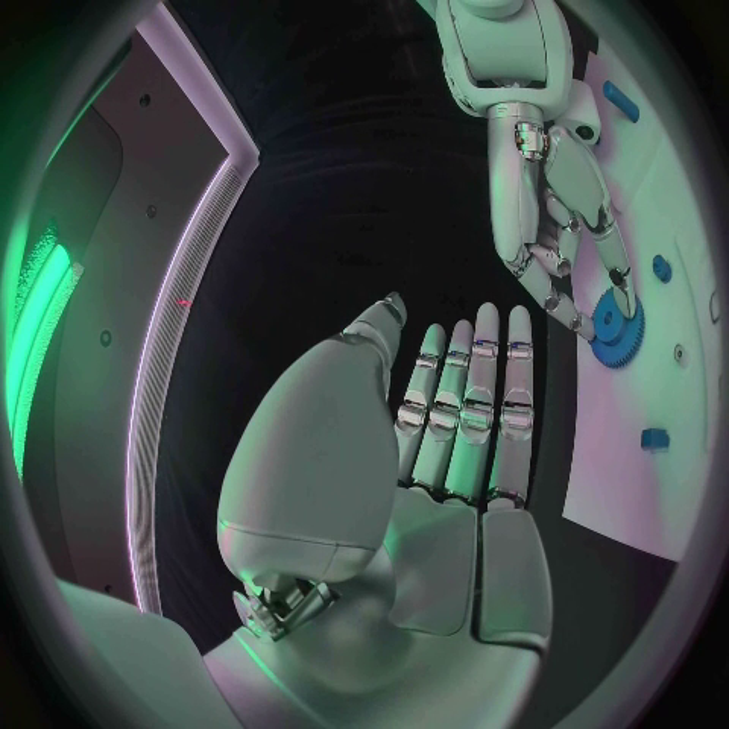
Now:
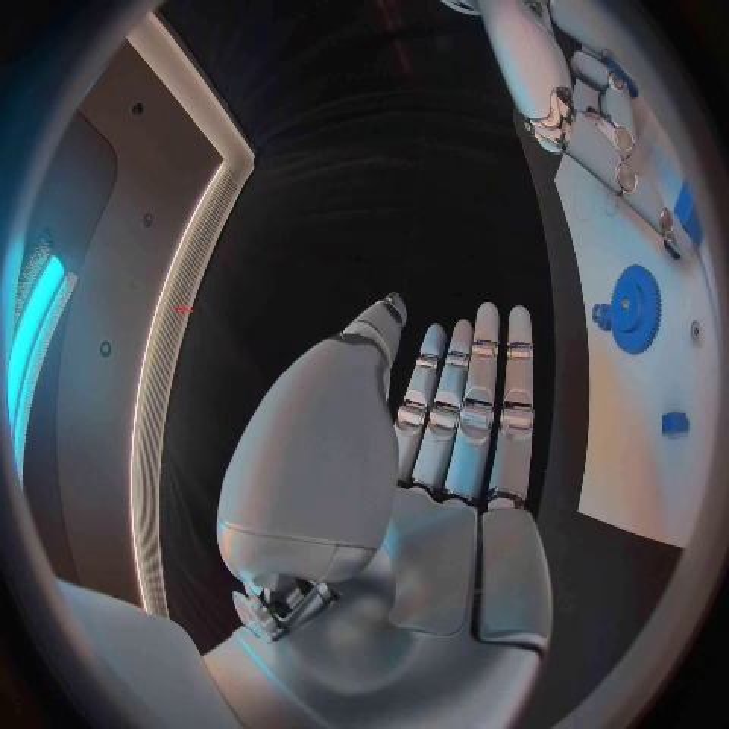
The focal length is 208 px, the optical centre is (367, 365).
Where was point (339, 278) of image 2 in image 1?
[340, 279]
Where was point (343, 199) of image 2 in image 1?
[347, 201]
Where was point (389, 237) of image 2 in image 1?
[391, 241]
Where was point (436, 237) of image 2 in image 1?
[437, 243]
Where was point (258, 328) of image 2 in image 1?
[259, 325]
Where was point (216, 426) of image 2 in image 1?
[214, 420]
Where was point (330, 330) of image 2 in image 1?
[330, 330]
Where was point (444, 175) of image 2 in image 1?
[446, 181]
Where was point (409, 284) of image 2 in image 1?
[409, 285]
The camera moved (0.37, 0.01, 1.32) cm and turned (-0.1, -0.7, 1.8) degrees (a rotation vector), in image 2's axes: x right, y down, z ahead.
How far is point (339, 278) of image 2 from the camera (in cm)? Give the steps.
Same point in image 1: (340, 279)
Lens distortion: too large to triangulate
Depth ≈ 71.6 cm
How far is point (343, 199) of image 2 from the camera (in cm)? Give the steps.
Same point in image 1: (347, 201)
Lens distortion: too large to triangulate
Depth ≈ 79.2 cm
